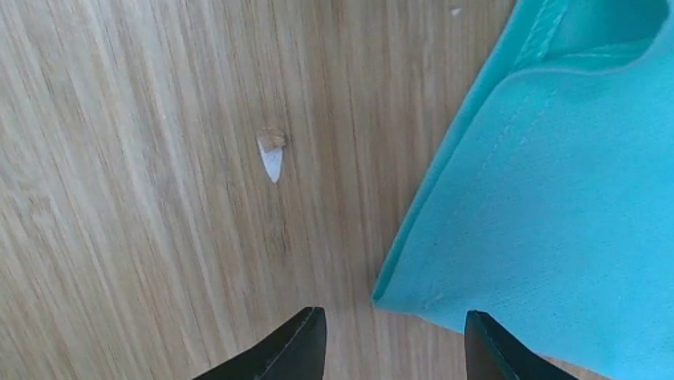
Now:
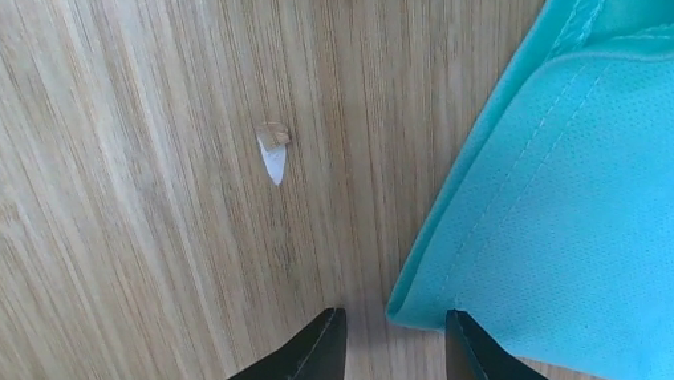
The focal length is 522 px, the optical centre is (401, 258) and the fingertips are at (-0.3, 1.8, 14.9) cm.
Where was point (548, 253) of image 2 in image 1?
[517, 246]
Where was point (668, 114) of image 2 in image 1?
[617, 122]
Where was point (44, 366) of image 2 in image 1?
[66, 343]
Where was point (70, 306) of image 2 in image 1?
[92, 288]
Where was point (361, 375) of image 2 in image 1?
[350, 356]
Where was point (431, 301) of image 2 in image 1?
[411, 289]
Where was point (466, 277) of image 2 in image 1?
[443, 267]
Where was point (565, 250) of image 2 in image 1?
[532, 244]
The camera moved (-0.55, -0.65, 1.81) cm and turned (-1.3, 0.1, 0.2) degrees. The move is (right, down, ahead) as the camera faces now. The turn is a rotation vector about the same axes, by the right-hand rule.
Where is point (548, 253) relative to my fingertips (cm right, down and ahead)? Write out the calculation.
Same point in image 1: (517, 246)
Lens distortion: small
With the camera's turn undone = (517, 246) rotated by (1.3, -0.1, -0.2) degrees = (516, 234)
Parallax in x = 516 − 548 = -32 px
Pixels from centre = 516 − 401 = 115 px
Depth = (focal length × move right − pixels from centre × move ahead) ÷ parallax = (522 × (-0.55) − 115 × 1.81) ÷ (-32) = (-287.1 − 208.15) ÷ (-32) = -495.25 ÷ (-32) = 15.5 cm
Right of the camera = (x − centre x) × depth ÷ focal length = (548 − 401) × 15.5 ÷ 522 = 4.4 cm
Down from the camera = (y − centre y) × depth ÷ focal length = (253 − 258) × 15.5 ÷ 522 = -0.1 cm
Offset = (right, down, depth) − fingertips = (4.4, -0.1, 15.5) − (-0.3, 1.8, 14.9) = (4.7, -1.9, 0.6) cm
Would closing now pinch that exact spot? no
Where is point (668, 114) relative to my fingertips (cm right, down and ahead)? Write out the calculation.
Same point in image 1: (617, 122)
Lens distortion: small
With the camera's turn undone = (617, 122) rotated by (1.3, -0.1, -0.2) degrees = (617, 109)
Parallax in x = 617 − 668 = -51 px
Pixels from centre = 617 − 401 = 216 px
Depth = (focal length × move right − pixels from centre × move ahead) ÷ parallax = (522 × (-0.55) − 216 × 1.81) ÷ (-51) = (-287.1 − 390.96) ÷ (-51) = -678.06 ÷ (-51) = 13.3 cm
Right of the camera = (x − centre x) × depth ÷ focal length = (668 − 401) × 13.3 ÷ 522 = 6.8 cm
Down from the camera = (y − centre y) × depth ÷ focal length = (114 − 258) × 13.3 ÷ 522 = -3.7 cm
Offset = (right, down, depth) − fingertips = (6.8, -3.7, 13.3) − (-0.3, 1.8, 14.9) = (7.1, -5.5, -1.6) cm
Would closing now pinch that exact spot? no
